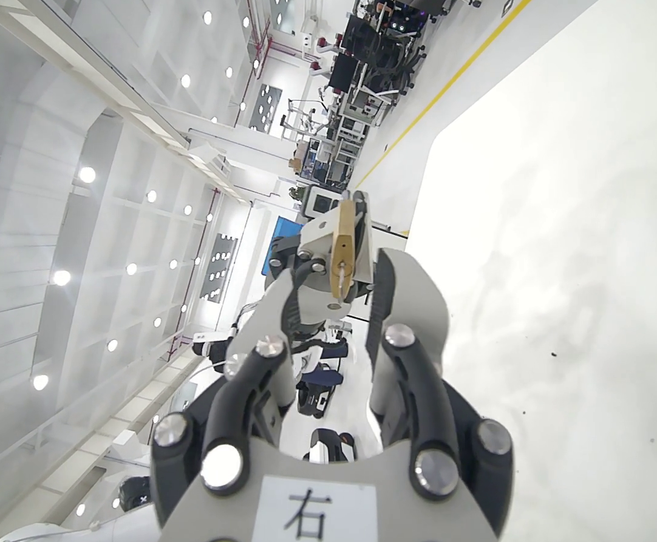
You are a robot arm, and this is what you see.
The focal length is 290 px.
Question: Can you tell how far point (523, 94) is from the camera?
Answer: around 13.7 inches

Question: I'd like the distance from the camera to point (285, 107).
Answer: around 243.9 inches

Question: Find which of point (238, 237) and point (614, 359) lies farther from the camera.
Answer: point (238, 237)

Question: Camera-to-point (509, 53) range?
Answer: around 66.8 inches

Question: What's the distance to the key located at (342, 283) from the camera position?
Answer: around 6.4 inches

